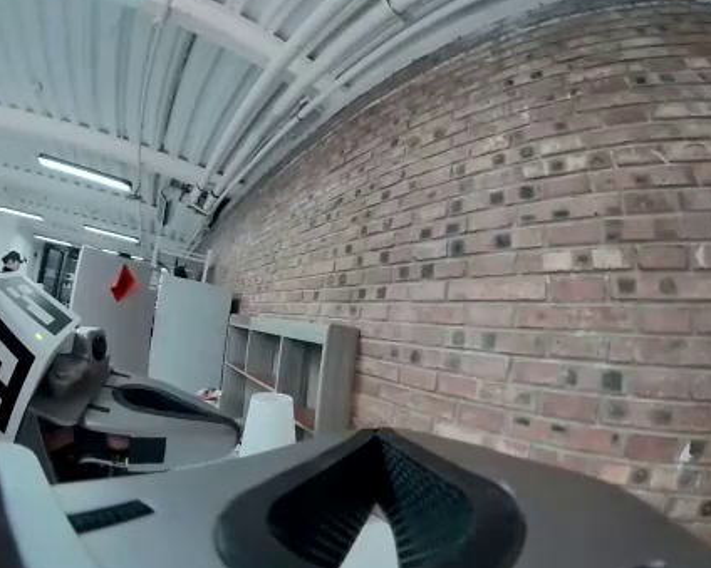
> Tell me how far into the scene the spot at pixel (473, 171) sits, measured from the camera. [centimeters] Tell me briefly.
The camera is separated from the spot at pixel (473, 171) by 63.6 cm.
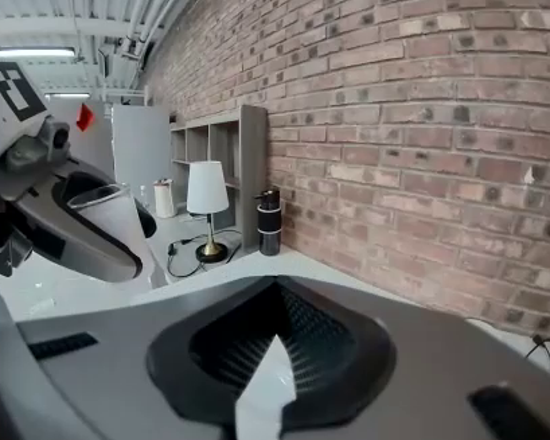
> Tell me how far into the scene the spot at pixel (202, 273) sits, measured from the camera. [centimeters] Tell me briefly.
The camera is separated from the spot at pixel (202, 273) by 67.4 cm.
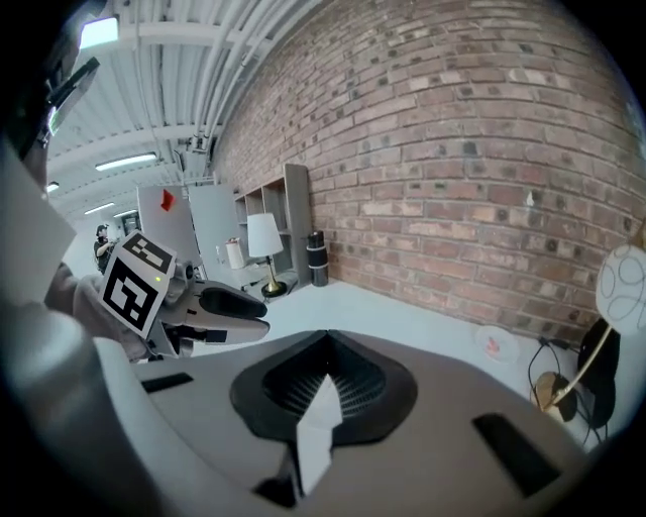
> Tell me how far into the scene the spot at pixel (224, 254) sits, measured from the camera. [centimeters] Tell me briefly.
The camera is separated from the spot at pixel (224, 254) by 111.1 cm.
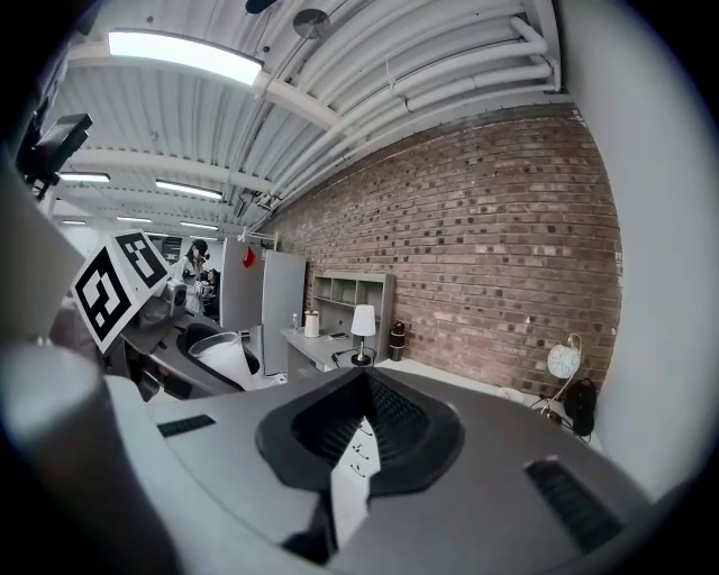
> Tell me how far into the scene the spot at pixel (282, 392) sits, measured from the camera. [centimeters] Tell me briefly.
The camera is separated from the spot at pixel (282, 392) by 6.3 cm.
